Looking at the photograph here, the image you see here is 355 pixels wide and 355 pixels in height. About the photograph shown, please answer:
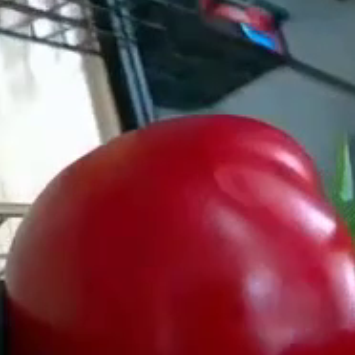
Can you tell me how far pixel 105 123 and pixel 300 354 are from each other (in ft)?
1.277

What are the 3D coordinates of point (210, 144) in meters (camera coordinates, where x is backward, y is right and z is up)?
(-0.090, 0.005, 0.005)

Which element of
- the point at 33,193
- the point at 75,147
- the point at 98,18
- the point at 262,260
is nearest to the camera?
the point at 262,260

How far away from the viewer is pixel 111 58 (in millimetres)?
480

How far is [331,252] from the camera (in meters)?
0.086

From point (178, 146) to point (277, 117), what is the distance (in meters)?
2.570

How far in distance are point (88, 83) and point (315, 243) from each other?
15.39 inches

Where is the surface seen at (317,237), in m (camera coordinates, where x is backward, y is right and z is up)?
(-0.086, 0.019, -0.008)

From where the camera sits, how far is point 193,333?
0.256ft

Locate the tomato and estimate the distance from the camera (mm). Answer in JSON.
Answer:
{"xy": [189, 315], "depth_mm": 78}

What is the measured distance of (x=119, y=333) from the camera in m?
0.080

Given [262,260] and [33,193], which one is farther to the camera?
[33,193]

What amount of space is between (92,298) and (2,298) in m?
0.020

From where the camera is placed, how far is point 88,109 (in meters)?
0.448

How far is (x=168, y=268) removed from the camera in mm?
80

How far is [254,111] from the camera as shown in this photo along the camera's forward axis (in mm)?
2481

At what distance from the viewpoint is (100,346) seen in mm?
81

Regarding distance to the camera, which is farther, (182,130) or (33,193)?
(33,193)
